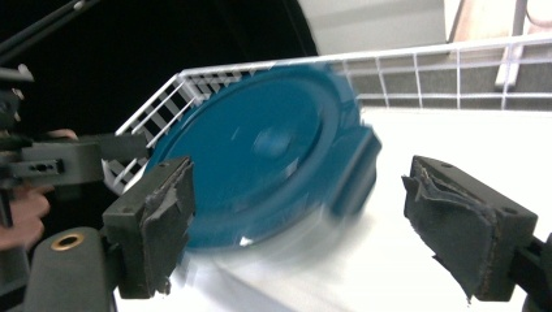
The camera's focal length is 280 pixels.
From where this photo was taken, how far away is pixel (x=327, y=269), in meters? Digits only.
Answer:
0.363
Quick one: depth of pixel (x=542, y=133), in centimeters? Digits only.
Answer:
36.6
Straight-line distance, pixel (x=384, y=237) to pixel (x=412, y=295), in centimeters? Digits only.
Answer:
7.4
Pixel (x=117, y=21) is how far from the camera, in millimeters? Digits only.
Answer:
747
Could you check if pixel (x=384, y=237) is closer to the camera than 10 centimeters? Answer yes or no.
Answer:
No
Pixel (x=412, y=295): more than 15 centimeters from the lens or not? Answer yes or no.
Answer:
Yes
